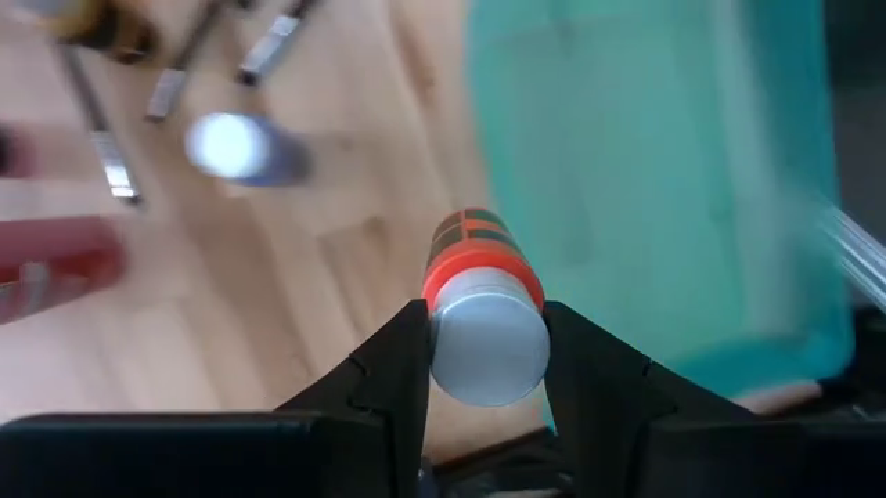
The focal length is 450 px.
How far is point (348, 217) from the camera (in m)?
0.292
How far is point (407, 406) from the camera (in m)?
0.078
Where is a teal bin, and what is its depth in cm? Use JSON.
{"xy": [665, 180], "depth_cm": 31.0}
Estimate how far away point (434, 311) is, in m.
0.102
